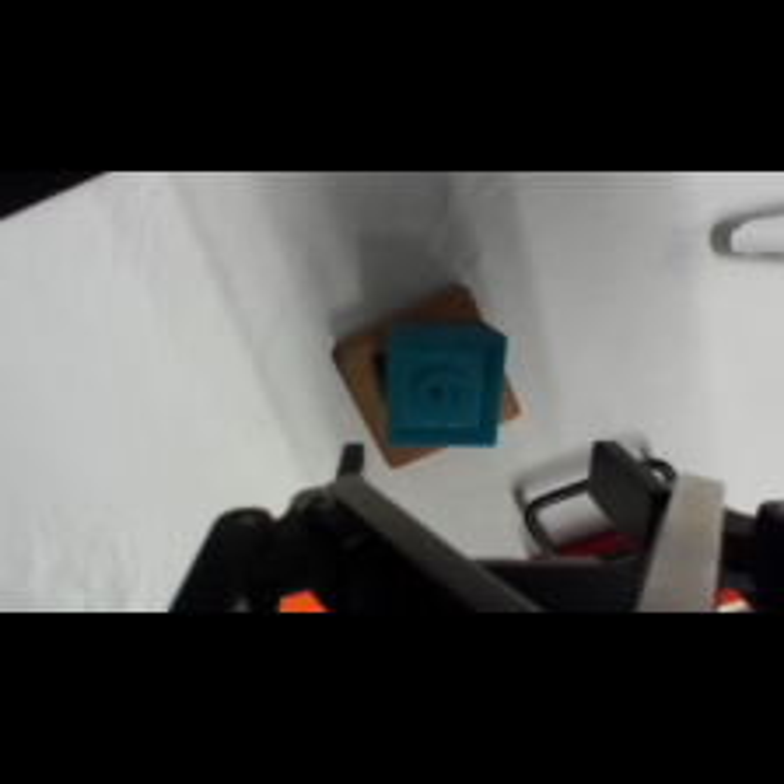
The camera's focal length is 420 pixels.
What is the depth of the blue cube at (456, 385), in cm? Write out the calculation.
Physical span ≈ 5.4 cm
Opposite edges: (386, 385), (502, 385)
Apparent span = 502 - 386 = 116 px
Depth = focal length * physical span / apparent span = 420 * 5.4 / 116 = 19.6 cm
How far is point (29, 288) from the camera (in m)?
0.275
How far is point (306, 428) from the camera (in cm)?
30.0
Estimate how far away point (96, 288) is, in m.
0.274
